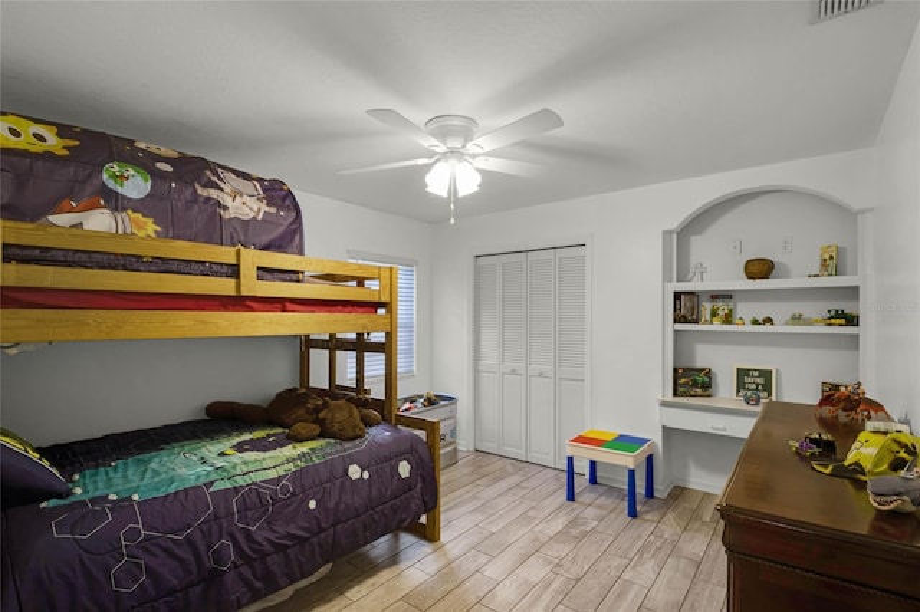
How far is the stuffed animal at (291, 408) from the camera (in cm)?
293.3
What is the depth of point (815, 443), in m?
1.495
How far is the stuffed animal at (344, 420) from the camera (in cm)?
267.8
